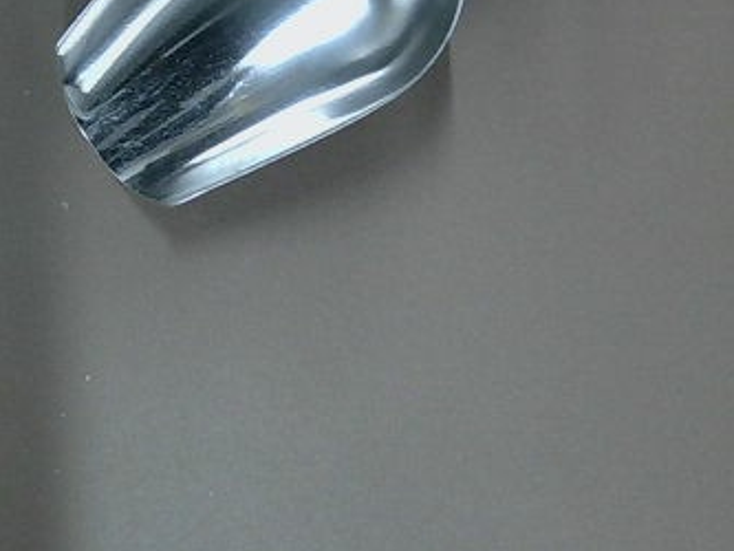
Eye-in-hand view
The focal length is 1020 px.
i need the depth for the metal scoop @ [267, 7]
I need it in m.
0.341 m.
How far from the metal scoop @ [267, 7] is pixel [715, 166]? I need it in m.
0.174 m.
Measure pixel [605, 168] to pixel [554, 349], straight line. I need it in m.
0.069 m.
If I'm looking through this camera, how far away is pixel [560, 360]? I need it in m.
0.386 m.
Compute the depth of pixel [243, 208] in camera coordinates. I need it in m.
0.368 m.
